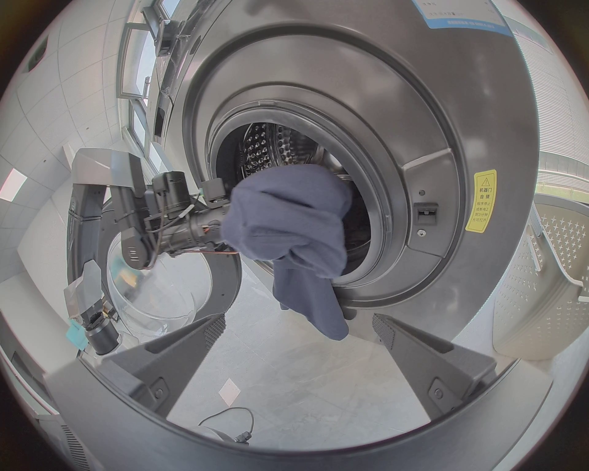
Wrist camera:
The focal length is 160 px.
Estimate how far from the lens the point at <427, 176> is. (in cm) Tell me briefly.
Its depth is about 9.8 cm.
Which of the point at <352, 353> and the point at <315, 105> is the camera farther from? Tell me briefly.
That's the point at <352, 353>.
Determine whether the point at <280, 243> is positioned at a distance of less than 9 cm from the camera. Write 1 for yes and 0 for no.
0
